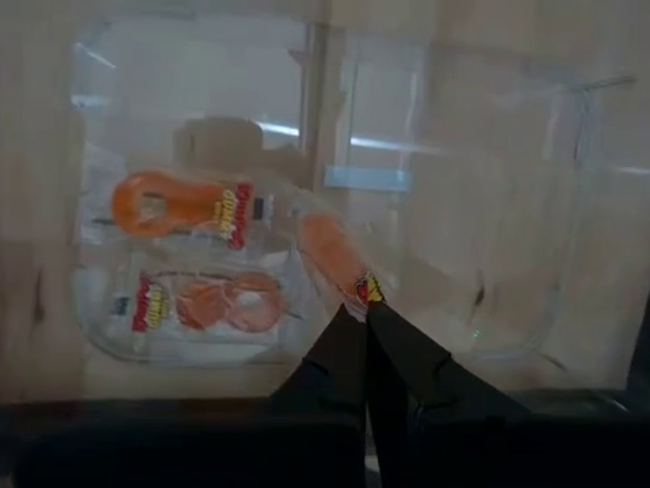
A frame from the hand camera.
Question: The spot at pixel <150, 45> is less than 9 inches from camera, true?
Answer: Yes.

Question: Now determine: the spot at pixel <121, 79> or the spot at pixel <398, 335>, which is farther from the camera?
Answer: The spot at pixel <121, 79>.

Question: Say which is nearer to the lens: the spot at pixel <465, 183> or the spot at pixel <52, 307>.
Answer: The spot at pixel <52, 307>.

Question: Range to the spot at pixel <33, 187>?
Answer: Approx. 7 inches.

